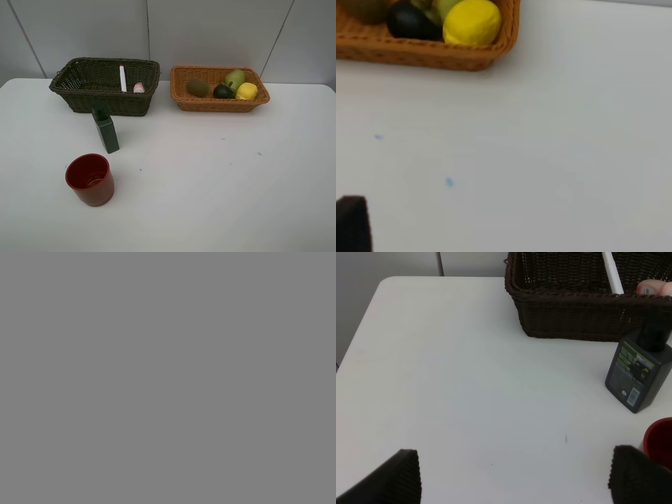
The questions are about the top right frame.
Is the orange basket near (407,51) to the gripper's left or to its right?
Left.
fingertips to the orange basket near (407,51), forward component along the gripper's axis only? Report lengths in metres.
About 0.381m.
